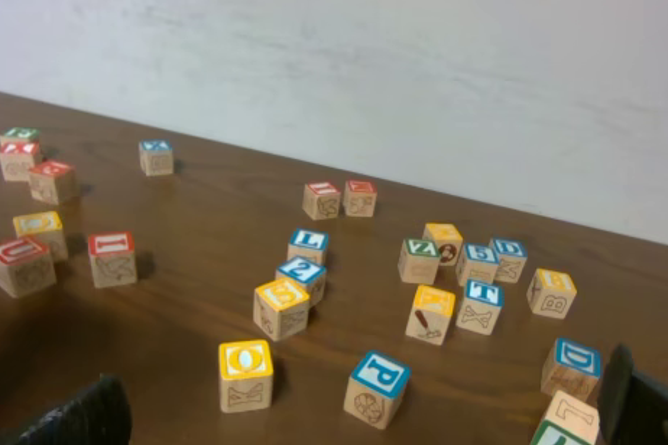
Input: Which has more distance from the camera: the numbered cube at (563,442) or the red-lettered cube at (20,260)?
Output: The red-lettered cube.
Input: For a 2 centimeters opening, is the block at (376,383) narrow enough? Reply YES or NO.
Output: NO.
